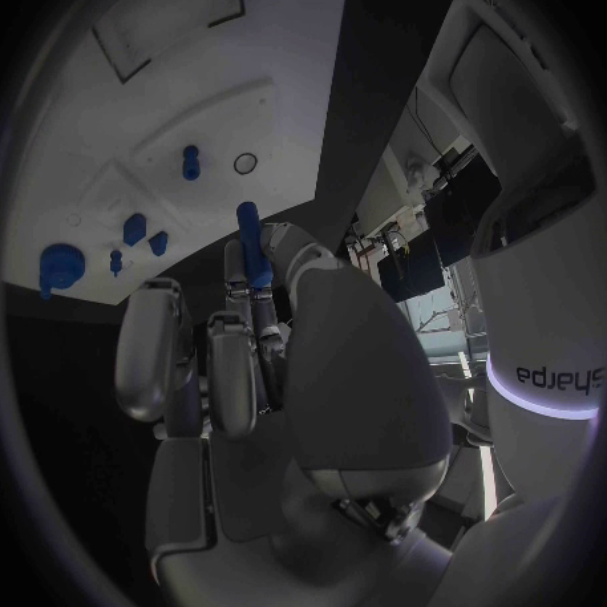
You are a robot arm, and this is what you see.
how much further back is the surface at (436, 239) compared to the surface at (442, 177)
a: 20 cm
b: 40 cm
a
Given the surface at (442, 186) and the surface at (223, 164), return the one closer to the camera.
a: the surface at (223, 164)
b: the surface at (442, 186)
a
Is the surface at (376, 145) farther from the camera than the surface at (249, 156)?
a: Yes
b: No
a
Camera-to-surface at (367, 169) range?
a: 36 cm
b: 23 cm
b
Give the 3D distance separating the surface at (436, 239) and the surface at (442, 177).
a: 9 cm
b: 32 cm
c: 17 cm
b
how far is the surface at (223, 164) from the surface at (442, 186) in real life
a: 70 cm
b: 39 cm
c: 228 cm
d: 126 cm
d
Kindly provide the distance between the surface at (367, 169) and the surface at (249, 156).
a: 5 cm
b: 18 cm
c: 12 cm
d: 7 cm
b
